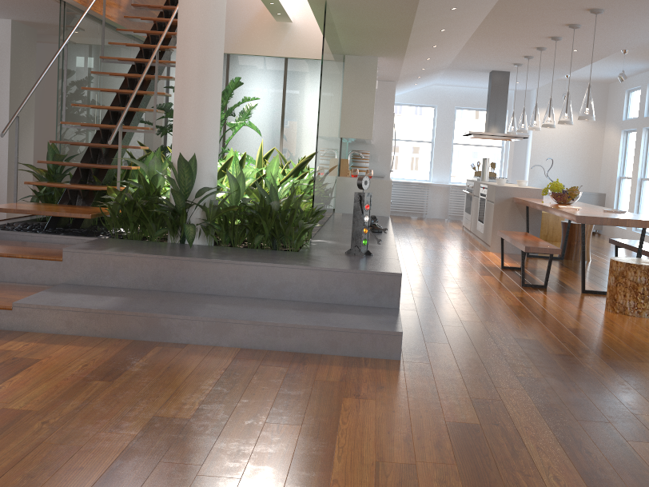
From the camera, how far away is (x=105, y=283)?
14.6 ft

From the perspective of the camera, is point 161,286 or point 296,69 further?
point 296,69

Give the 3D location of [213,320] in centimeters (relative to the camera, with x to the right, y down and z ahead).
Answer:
(-59, 41, 381)

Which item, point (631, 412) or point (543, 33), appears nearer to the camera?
point (631, 412)

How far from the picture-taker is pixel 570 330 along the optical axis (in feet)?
15.4

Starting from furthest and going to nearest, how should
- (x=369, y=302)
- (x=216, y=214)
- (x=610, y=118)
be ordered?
1. (x=610, y=118)
2. (x=216, y=214)
3. (x=369, y=302)

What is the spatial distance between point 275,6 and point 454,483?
267 inches

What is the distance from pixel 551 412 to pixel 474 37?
588cm

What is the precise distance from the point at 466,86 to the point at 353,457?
37.8 ft

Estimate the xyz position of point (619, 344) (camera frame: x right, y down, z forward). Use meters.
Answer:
(1.86, 0.63, 4.40)

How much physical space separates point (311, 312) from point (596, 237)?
909cm

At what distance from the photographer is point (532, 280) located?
22.1 ft

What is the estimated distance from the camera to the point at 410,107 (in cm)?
1355

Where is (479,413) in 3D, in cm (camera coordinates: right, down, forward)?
(67, 73, 303)

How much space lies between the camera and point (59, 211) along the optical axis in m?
5.05

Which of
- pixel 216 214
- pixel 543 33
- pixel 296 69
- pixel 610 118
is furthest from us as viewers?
pixel 610 118

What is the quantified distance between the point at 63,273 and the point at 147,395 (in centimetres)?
174

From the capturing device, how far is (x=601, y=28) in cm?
699

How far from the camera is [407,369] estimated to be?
3.60 metres

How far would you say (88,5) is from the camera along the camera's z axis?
6535 mm

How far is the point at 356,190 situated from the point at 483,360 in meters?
4.93

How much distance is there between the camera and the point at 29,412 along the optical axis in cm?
277

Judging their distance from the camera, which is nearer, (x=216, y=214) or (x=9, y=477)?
(x=9, y=477)
